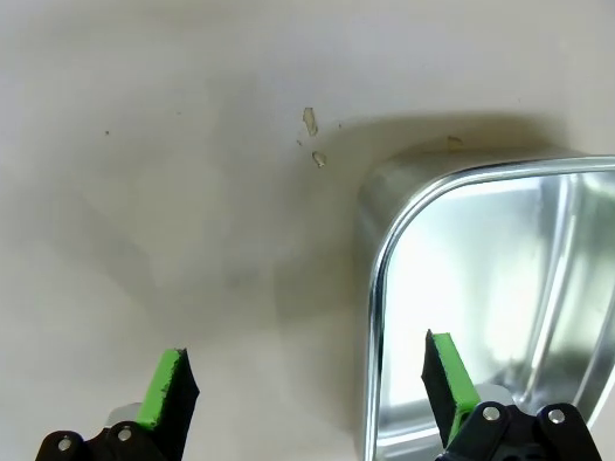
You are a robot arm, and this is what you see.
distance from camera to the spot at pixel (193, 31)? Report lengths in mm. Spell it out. One hundred twenty-eight millimetres.
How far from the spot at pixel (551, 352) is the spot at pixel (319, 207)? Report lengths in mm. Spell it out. One hundred fifty millimetres.
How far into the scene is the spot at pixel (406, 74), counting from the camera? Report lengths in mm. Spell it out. One hundred forty-five millimetres.
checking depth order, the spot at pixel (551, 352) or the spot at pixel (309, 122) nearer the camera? The spot at pixel (309, 122).
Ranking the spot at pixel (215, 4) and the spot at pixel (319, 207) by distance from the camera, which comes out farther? The spot at pixel (319, 207).
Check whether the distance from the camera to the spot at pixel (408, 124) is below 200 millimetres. Yes.
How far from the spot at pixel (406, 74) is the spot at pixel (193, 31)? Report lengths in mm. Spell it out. Seventy-seven millimetres.
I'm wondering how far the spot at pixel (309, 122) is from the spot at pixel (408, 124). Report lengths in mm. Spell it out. Thirty-eight millimetres.
